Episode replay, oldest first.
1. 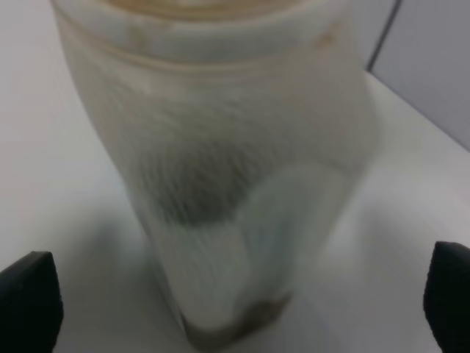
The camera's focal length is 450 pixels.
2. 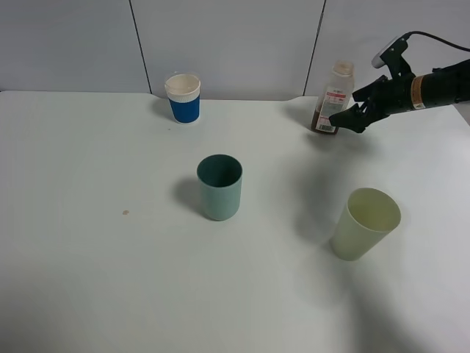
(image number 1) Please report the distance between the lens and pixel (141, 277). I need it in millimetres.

175 mm

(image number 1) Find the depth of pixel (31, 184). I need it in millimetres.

196 mm

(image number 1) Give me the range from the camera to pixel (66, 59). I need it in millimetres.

238 mm

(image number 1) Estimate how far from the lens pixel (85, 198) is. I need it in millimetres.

193 mm

